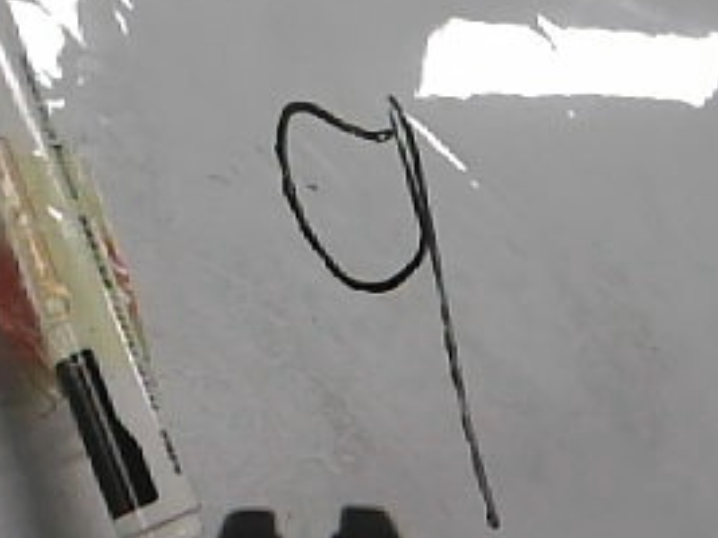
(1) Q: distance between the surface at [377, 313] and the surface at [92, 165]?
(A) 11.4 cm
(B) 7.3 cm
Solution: B
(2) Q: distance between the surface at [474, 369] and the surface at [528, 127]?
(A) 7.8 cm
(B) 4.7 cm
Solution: A
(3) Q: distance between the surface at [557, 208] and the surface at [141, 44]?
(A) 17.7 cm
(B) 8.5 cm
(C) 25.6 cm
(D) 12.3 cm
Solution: D
